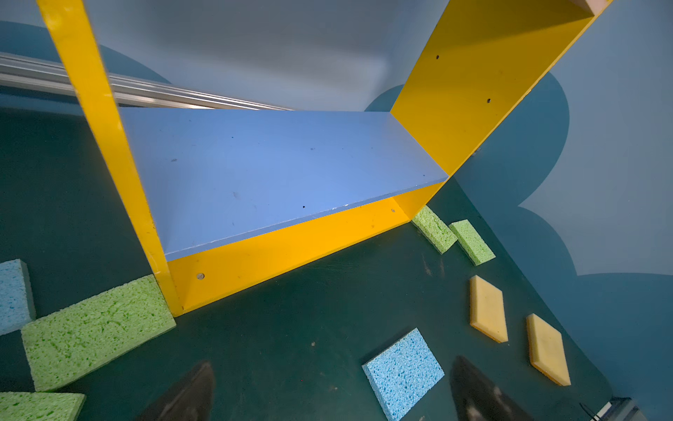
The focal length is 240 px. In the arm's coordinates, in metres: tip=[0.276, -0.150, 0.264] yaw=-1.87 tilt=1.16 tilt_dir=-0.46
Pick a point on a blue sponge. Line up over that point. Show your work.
Blue sponge: at (402, 371)
Spot straight below the gripper: (254, 411)
Gap right in the image ≈ 0.207 m
Gap up in the image ≈ 0.046 m
Image right, in the arm's axes = (cos(yaw), sin(yaw)) = (cos(-1.87), sin(-1.87)) = (-0.295, -0.956)
Image up, in the arm's axes = (-sin(yaw), cos(yaw)) = (0.956, -0.295)
Move = gap right * image right + gap up * image up = 0.207 * (-0.295, -0.956) + 0.046 * (0.956, -0.295) = (-0.017, -0.211) m
New position = tip + move = (0.276, -0.150) + (-0.017, -0.211) = (0.259, -0.361) m
Length of the move = sqrt((-0.017)^2 + (-0.211)^2) = 0.212 m
Lined up already (within 0.02 m)? 0.212 >= 0.02, so no
